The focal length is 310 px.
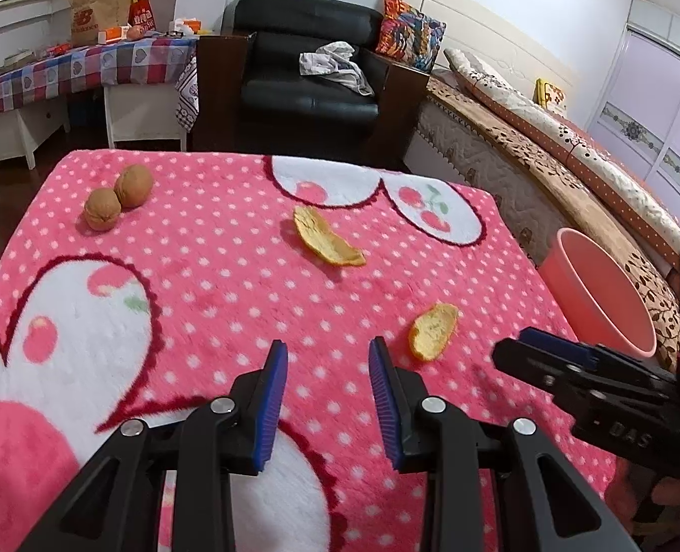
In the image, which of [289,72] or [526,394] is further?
[289,72]

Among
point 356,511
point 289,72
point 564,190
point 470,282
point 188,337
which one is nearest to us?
point 356,511

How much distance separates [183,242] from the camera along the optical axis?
0.204 m

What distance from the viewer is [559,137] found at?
780 millimetres

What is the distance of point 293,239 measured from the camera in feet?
0.773

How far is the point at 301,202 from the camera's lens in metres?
0.269

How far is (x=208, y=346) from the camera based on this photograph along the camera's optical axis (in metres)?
0.160

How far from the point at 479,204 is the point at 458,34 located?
174.3 centimetres

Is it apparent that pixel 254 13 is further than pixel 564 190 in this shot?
Yes

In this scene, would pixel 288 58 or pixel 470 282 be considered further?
pixel 288 58

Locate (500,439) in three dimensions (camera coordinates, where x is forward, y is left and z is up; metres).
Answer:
(0.070, -0.046, -0.046)

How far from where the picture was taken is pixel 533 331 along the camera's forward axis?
7.13 inches

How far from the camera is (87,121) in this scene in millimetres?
1140

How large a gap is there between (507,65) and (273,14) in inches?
60.31

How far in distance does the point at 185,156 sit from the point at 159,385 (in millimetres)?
218

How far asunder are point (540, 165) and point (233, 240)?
0.840 meters

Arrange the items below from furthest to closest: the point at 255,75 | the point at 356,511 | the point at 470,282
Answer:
1. the point at 255,75
2. the point at 470,282
3. the point at 356,511

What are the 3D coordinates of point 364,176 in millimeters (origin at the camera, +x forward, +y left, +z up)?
(316, -27, 105)

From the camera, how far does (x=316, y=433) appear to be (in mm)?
145

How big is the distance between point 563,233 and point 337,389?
374 millimetres

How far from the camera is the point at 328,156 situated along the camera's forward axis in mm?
1226

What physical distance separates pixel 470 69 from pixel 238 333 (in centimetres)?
159.7

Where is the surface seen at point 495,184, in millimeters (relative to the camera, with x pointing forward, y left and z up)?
(826, -474, 272)
